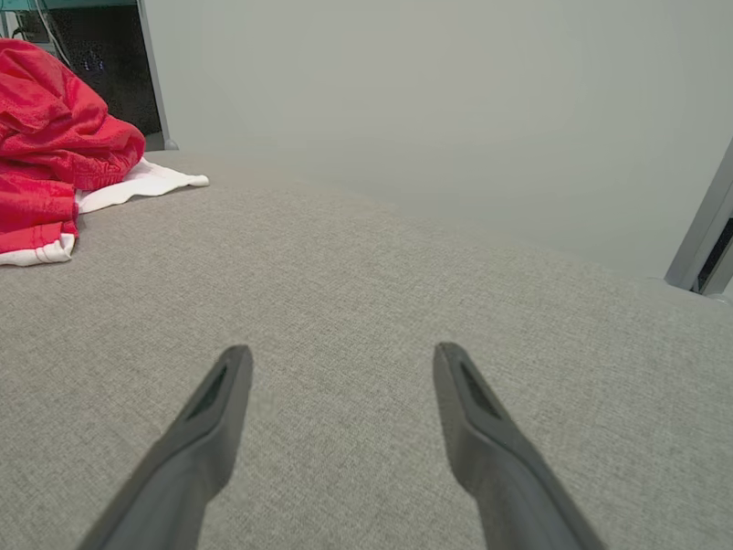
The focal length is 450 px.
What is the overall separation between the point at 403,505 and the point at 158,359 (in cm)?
13.3

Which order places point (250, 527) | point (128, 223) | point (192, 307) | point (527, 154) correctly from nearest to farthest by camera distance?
1. point (250, 527)
2. point (192, 307)
3. point (128, 223)
4. point (527, 154)

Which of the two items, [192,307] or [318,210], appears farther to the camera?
[318,210]

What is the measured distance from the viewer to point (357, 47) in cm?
62.7

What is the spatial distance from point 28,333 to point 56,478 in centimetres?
10.2

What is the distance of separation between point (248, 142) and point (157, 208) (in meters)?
0.490

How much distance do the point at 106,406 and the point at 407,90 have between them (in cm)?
55.2

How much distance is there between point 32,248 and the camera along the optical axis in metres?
0.280

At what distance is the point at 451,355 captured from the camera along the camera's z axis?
3.94 inches

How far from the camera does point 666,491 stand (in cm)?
17.3

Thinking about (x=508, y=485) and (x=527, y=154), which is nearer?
(x=508, y=485)

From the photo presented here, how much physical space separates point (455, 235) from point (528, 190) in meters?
0.288

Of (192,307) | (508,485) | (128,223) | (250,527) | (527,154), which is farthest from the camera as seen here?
(527,154)

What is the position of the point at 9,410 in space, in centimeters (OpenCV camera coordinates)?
(-15.8, 6.0, 18.5)

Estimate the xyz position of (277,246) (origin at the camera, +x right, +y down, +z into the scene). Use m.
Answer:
(-0.064, -0.020, 0.317)

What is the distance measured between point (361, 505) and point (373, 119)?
0.592 m

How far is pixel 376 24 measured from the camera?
23.54 inches

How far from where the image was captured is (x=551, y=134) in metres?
0.548

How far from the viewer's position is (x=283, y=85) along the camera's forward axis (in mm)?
720

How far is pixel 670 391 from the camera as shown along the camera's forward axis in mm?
219

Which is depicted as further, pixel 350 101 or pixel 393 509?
pixel 350 101

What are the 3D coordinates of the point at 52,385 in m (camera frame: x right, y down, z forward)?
(-0.146, 0.051, 0.197)

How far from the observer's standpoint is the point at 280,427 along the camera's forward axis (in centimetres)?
18.3
